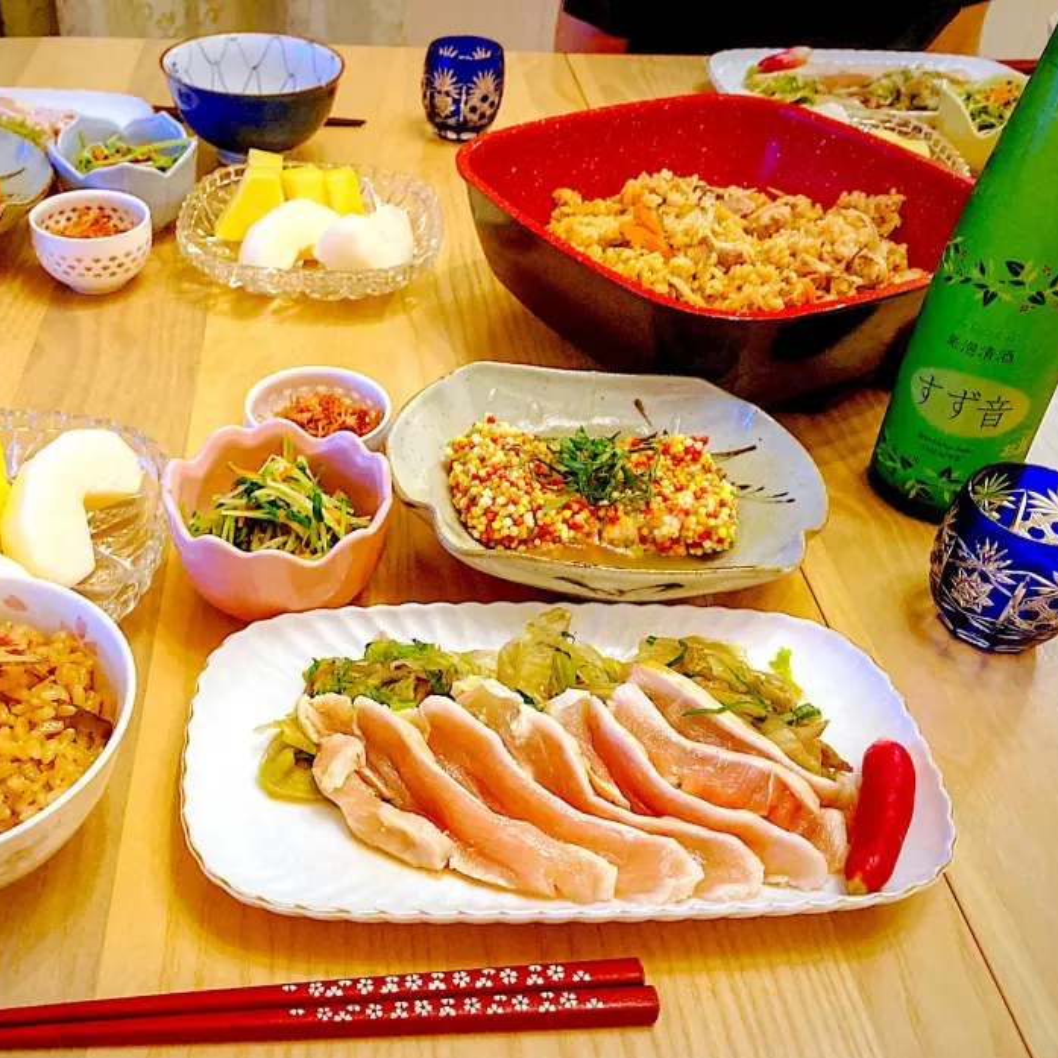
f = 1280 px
(1) What's the z-distance of the rectangular ceramic plate near [395, 890] from the camera?
Solution: 38.5 cm
(2) Work out how far the red lacquered chopstick near [313, 1022] is from the camera's viewpoint.
Solution: 36.5 cm
(3) Depth of pixel [307, 762] from the viewer?
Solution: 41.7 cm
